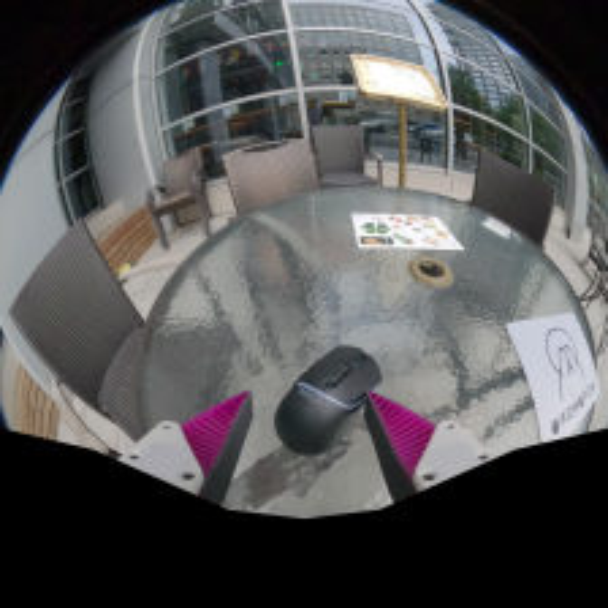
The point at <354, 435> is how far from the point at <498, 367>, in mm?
~190 mm
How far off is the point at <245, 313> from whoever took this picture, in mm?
~319 mm
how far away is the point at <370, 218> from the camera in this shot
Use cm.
~48.8 cm
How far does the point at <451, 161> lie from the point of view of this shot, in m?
~2.103 m
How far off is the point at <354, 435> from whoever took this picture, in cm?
~18.8 cm
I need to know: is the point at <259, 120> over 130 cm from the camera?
Yes
